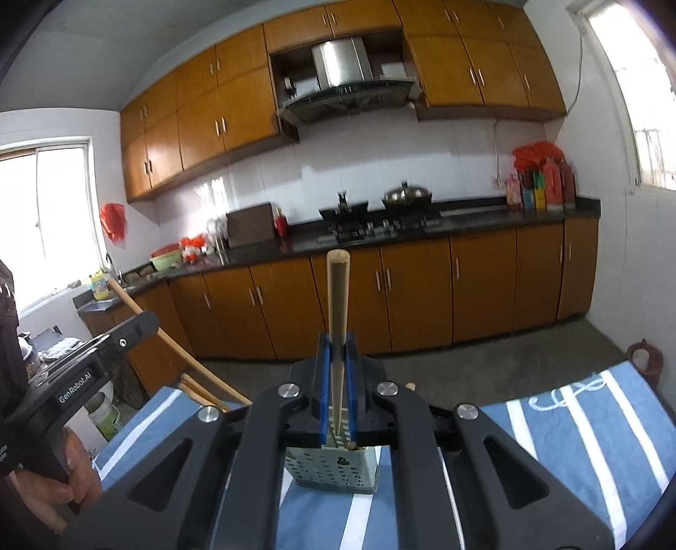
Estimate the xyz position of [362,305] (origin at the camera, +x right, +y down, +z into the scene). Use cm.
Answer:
(14.1, 16.8, 145.2)

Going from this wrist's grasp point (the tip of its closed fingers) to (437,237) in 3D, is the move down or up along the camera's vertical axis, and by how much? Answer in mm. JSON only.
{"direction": "up", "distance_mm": 236}

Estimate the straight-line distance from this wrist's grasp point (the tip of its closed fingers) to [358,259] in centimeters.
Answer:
124.9

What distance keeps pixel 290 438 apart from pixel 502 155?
2.134 metres

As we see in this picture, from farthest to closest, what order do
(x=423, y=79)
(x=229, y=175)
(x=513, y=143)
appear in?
(x=229, y=175) → (x=513, y=143) → (x=423, y=79)

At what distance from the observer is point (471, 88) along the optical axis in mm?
1114

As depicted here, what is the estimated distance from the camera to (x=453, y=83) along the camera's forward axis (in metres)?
1.127

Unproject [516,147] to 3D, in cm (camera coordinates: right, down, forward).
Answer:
(137.9, -98.4, 145.7)

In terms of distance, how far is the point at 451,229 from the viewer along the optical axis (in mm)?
1235

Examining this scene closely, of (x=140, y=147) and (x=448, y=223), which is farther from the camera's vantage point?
(x=140, y=147)

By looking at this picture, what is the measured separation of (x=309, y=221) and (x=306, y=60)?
4.152ft

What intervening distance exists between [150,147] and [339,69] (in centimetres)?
159.0

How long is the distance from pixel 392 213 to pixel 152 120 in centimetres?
207.5

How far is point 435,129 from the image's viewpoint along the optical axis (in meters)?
1.554

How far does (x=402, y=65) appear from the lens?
4.631ft

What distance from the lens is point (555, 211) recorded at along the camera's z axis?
1.209 meters

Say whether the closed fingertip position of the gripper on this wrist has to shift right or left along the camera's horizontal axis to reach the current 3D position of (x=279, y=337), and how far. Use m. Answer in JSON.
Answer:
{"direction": "left", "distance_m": 0.369}

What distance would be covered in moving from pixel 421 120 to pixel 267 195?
1.295 metres

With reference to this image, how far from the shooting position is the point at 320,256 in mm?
1394

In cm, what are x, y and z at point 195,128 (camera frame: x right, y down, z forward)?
(-100.9, -105.1, 143.4)

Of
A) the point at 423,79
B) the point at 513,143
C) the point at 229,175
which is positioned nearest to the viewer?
the point at 423,79

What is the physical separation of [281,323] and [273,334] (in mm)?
112

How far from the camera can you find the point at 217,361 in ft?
5.926

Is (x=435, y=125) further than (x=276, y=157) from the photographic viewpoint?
No

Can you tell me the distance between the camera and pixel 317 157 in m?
1.757

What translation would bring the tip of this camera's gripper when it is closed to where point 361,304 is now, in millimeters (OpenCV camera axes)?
(137, 126, 1321)

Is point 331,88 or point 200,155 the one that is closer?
point 331,88
